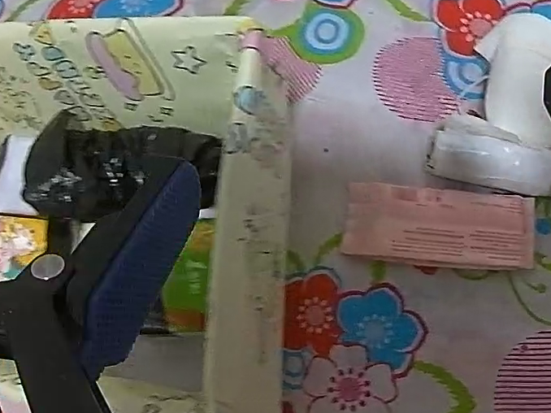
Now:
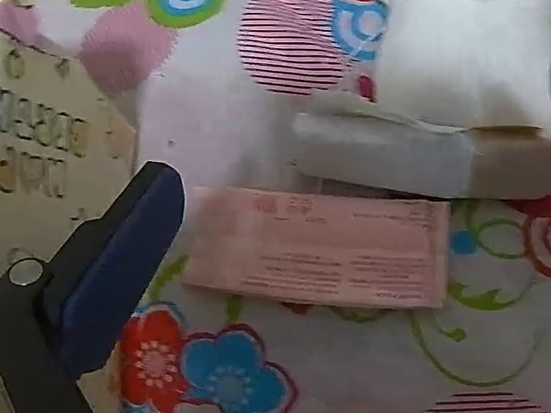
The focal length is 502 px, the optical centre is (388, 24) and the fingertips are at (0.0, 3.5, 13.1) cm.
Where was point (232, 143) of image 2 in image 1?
[374, 152]
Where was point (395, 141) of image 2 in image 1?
[503, 152]
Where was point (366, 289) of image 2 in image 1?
[482, 253]
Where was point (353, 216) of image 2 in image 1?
[470, 204]
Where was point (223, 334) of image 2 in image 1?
[370, 291]
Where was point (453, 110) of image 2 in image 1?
[541, 134]
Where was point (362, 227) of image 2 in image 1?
[477, 211]
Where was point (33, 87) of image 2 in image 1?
[271, 96]
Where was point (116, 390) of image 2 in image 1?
[280, 338]
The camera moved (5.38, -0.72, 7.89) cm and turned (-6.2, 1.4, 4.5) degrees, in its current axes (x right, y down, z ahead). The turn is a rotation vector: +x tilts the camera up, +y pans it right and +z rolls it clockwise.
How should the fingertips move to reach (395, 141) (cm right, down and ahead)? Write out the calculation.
Match in image 1: (503, 152)
Lens distortion: too large to triangulate
Estimated depth ~ 16.7 cm
Right of the camera = (x - centre x) * depth / focal length = (395 - 388) * 16.7 / 502 = 0.2 cm
Down from the camera = (y - centre y) * depth / focal length = (141 - 24) * 16.7 / 502 = 3.9 cm
Offset = (right, down, depth) - fingertips = (0.2, 3.9, 16.7) - (0.0, 3.5, 13.1) = (0.2, 0.4, 3.6) cm
If I closed now, would that point be between the fingertips? no
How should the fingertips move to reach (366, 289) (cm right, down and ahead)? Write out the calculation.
Match in image 1: (482, 253)
Lens distortion: too large to triangulate
Estimated depth ~ 15.1 cm
Right of the camera ~ -0.7 cm
Down from the camera ~ 8.8 cm
Offset = (right, down, depth) - fingertips = (-0.7, 8.8, 15.1) - (0.0, 3.5, 13.1) = (-0.7, 5.3, 2.0) cm
If I closed now, would that point be between the fingertips? no
